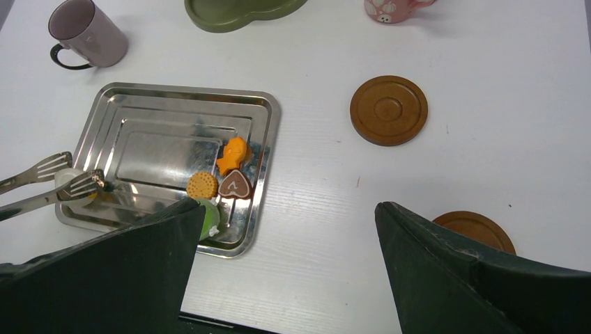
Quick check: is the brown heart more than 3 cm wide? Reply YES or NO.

YES

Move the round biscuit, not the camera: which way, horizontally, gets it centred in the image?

right

